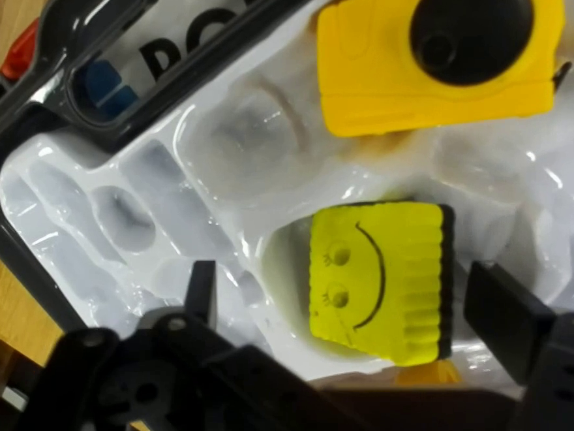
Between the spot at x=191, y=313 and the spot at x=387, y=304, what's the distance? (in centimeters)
5.9 cm.
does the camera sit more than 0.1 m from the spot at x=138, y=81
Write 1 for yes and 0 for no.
1
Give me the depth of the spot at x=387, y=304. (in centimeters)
14.5 cm.
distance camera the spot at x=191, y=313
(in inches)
4.8 in.
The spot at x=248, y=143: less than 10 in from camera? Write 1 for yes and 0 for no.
1
